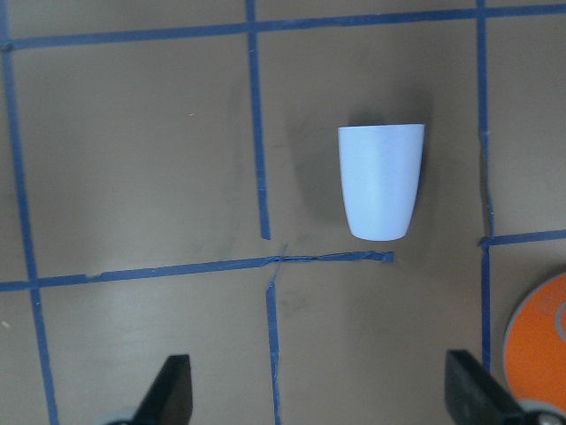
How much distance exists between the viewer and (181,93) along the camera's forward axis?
415 millimetres

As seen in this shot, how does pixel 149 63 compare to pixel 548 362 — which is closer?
pixel 149 63

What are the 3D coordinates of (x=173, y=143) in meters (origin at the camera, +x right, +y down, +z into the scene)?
(-0.113, -0.072, 0.420)

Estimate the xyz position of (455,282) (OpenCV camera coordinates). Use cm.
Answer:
(19.0, 7.6, 45.4)

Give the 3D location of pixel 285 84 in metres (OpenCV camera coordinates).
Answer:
(0.001, -0.132, 0.419)

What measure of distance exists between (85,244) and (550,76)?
0.52 metres

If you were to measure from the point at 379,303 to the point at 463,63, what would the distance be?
10.59 inches

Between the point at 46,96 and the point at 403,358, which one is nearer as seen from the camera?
the point at 46,96

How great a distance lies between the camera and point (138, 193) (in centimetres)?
42.3

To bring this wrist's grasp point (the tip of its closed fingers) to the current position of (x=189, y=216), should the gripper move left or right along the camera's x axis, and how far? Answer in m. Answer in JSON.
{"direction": "left", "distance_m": 0.111}

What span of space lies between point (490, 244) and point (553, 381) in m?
0.17

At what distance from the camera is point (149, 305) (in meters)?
0.44

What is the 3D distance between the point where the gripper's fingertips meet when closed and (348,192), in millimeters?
251

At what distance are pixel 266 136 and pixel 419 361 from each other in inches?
11.87

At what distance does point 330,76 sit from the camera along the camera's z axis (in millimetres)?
421

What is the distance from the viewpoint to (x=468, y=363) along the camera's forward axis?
0.432 ft

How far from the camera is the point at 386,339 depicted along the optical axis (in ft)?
1.50

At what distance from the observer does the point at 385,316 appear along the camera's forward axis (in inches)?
17.86

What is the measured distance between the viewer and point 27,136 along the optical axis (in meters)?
0.41

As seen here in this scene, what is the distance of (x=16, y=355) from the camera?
43.5cm

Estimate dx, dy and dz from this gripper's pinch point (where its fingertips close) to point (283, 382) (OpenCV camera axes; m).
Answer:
(-0.013, 0.128, 0.295)

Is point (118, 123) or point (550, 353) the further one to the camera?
point (550, 353)

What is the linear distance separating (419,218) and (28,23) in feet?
1.45

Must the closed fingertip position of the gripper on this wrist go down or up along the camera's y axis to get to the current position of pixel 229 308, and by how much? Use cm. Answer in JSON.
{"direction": "down", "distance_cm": 4.4}

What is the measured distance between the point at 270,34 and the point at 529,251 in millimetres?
364
